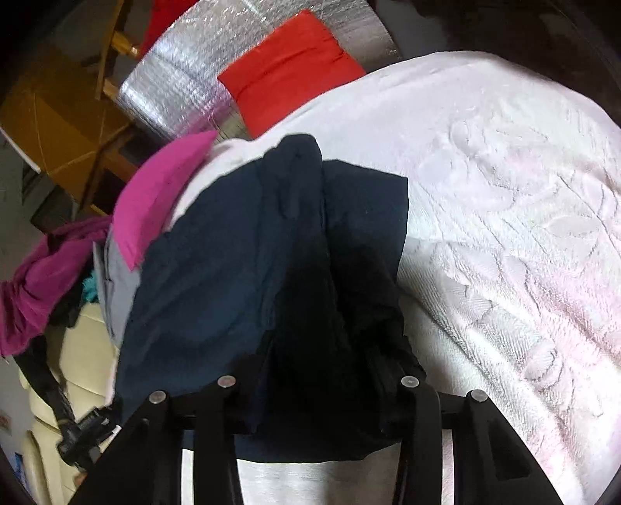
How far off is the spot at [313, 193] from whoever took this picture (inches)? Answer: Approximately 6.9 in.
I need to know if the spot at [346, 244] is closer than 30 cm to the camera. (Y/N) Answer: Y
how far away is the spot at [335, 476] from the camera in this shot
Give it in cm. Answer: 10.7 cm, roughly.
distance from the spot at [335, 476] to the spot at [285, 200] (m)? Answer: I get 0.202 m.
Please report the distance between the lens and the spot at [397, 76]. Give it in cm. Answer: Close to 32.5 cm.
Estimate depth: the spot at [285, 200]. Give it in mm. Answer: Approximately 184 mm.
